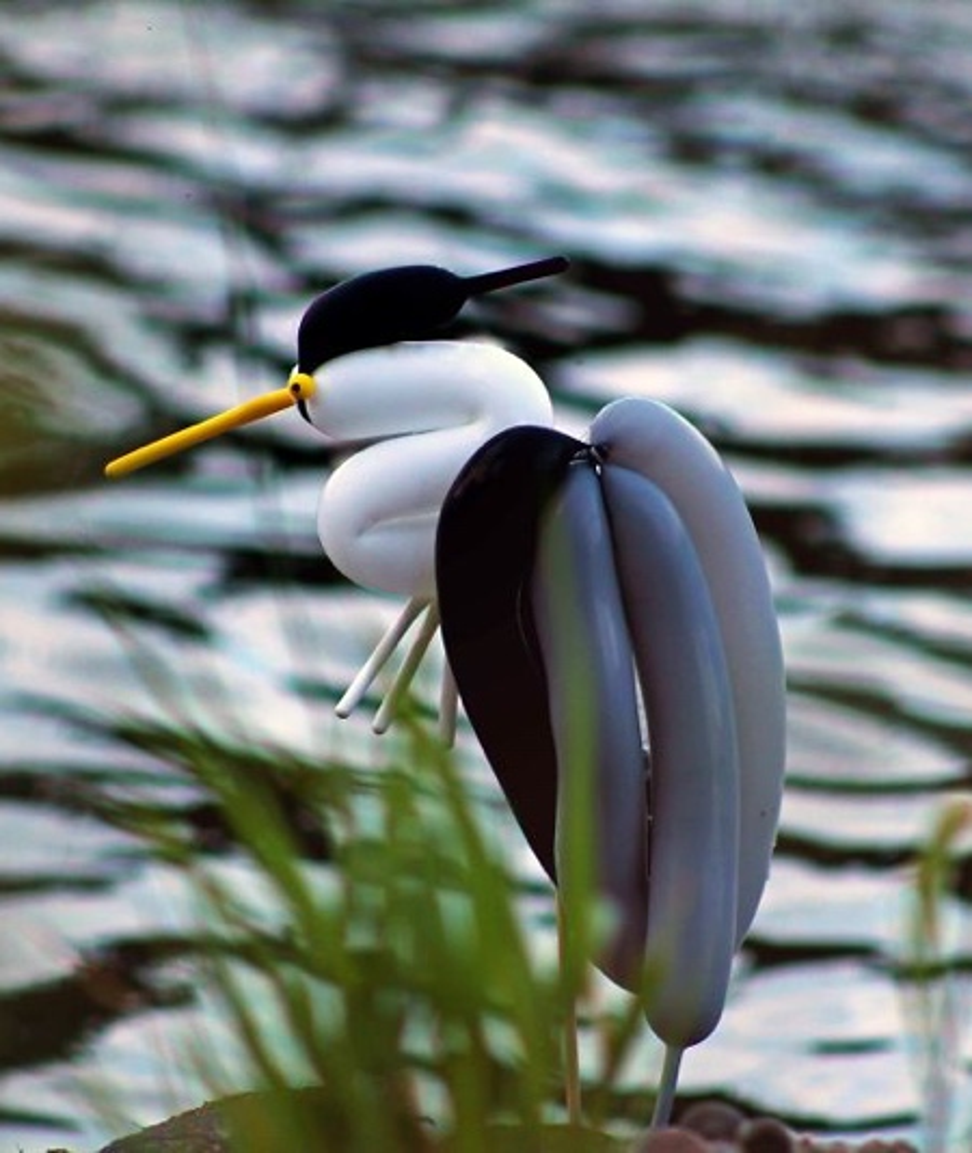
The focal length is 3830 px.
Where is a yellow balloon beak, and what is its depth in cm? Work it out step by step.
Location: (217, 426)
Edges: (104, 473), (316, 383)
Size in the image = sqrt((316 - 104)**2 + (473 - 383)**2) = 230 px
True size ~ 12.8 cm
Depth = focal length * true size / size in the image = 3830 * 12.8 / 230 = 213.1 cm
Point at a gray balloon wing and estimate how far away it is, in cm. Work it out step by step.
Location: (681, 758)
Edges: (655, 486), (703, 1035)
Size in the image = sqrt((703 - 655)**2 + (1035 - 486)**2) = 551 px
True size ~ 29.5 cm
Depth = focal length * true size / size in the image = 3830 * 29.5 / 551 = 205.1 cm
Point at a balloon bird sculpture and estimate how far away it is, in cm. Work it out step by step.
Location: (560, 614)
Edges: (359, 277), (748, 925)
Size in the image = sqrt((748 - 359)**2 + (925 - 277)**2) = 756 px
True size ~ 40.9 cm
Depth = focal length * true size / size in the image = 3830 * 40.9 / 756 = 207.2 cm
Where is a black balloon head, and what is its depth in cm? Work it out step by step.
Location: (398, 307)
Edges: (299, 335), (564, 258)
Size in the image = sqrt((564 - 299)**2 + (335 - 258)**2) = 276 px
True size ~ 15.3 cm
Depth = focal length * true size / size in the image = 3830 * 15.3 / 276 = 212.3 cm
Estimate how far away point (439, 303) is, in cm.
212.0
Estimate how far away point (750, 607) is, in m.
2.097
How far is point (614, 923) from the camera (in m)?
2.080
